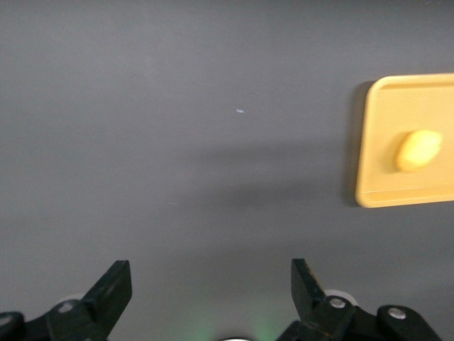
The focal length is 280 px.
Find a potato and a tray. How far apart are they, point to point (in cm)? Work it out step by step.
Potato: pixel (418, 150), depth ~ 53.3 cm
Tray: pixel (376, 142), depth ~ 55.2 cm
Gap across the image ~ 7.6 cm
Depth gap = 55.2 - 53.3 = 1.9 cm
Total distance = sqrt(gap across the image**2 + depth gap**2) = sqrt(7.6**2 + 1.9**2) = 7.8 cm
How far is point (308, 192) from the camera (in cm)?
57.5
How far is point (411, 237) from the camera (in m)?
0.635
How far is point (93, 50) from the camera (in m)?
0.461
